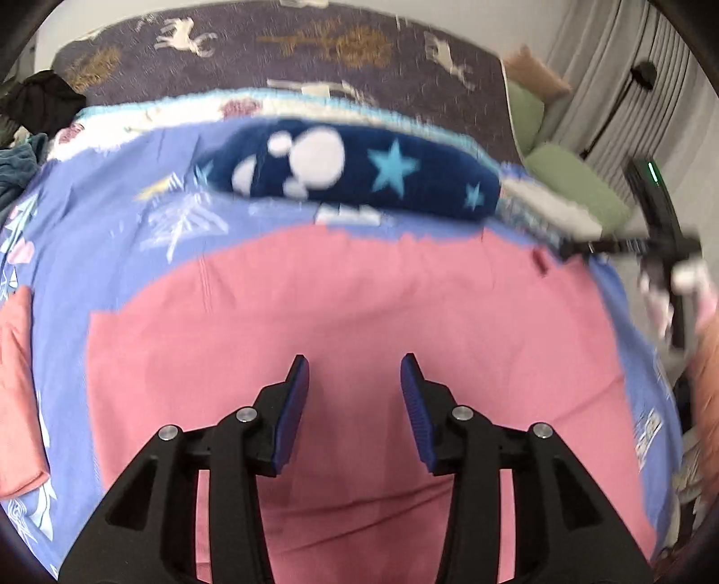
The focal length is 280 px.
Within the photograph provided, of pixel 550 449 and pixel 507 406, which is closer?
pixel 550 449

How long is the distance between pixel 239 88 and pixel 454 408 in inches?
30.61

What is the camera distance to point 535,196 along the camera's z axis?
32.8cm

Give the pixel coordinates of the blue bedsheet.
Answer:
(112,215)

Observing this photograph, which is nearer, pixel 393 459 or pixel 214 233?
pixel 393 459

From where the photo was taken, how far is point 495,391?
0.512 ft

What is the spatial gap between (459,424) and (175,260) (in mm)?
204

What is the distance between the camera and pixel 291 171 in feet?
0.882

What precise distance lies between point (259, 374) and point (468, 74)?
4.084 ft

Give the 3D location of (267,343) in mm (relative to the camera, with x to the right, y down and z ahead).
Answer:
(-48, 28, 143)

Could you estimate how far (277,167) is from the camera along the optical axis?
0.876ft

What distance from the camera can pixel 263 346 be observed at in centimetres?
14.1

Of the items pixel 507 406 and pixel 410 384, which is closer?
pixel 410 384

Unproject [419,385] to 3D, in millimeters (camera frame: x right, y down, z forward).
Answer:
(23, 35, 97)

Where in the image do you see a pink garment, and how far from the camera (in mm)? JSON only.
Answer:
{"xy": [351, 306], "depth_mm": 171}

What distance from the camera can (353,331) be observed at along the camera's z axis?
16.0 centimetres

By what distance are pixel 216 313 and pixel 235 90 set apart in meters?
0.666

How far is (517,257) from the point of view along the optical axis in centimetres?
26.3

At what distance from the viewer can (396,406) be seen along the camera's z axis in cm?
13.6
